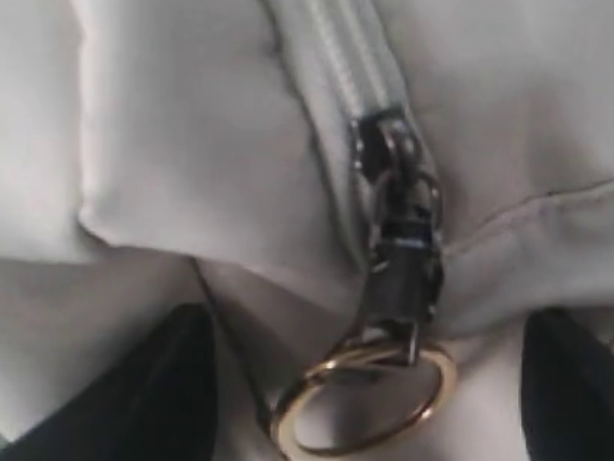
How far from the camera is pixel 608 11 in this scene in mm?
105

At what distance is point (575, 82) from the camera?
0.107 m

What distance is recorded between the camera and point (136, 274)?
108 mm

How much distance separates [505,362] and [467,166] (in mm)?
34

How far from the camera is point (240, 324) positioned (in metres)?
0.115

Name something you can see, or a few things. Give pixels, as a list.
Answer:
- gold ring (363, 393)

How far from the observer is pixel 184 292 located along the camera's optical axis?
11.3 centimetres

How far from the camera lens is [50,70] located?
96 millimetres

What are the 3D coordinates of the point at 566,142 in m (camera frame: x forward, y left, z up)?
(0.108, -0.039, 0.013)

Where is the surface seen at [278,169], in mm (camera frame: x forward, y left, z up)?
(101, 4, 8)

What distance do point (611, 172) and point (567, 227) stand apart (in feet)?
0.034

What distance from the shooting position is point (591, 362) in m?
0.098

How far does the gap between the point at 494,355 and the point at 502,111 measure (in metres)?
0.039

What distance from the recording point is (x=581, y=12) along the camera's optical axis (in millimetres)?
105

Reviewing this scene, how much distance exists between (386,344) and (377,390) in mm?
16
